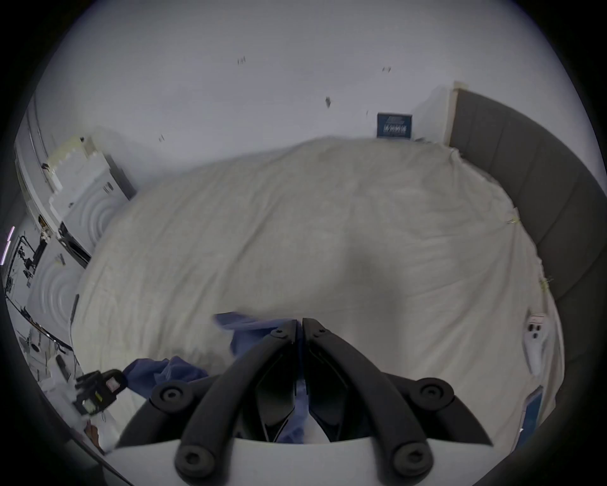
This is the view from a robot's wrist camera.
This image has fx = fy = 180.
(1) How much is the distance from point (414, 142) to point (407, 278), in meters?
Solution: Around 0.685 meters, point to point.
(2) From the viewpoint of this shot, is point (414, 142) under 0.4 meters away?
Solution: No.
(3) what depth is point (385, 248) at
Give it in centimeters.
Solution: Roughly 31.5 centimeters.
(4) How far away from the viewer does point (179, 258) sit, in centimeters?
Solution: 39.3 centimeters, roughly.
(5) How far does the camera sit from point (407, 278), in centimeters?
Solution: Estimated at 26.9 centimeters.
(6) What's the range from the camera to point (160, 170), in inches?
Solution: I'd say 36.3 inches.
